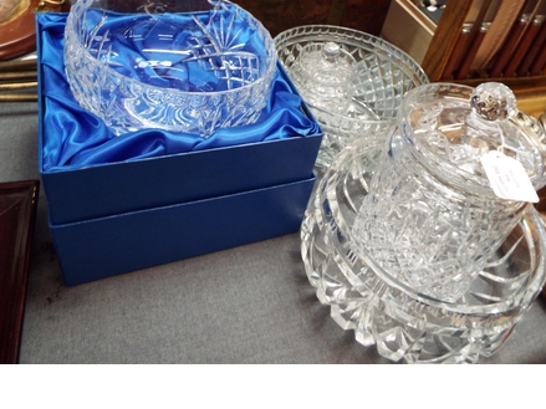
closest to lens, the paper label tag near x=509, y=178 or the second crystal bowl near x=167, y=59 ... the paper label tag
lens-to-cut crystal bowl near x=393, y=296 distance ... 0.47 m
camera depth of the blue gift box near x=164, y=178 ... 0.50 m
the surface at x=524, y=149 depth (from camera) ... 0.50 m
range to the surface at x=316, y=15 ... 0.82 m
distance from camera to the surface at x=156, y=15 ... 0.62 m
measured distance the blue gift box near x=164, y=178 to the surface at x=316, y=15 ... 0.39 m
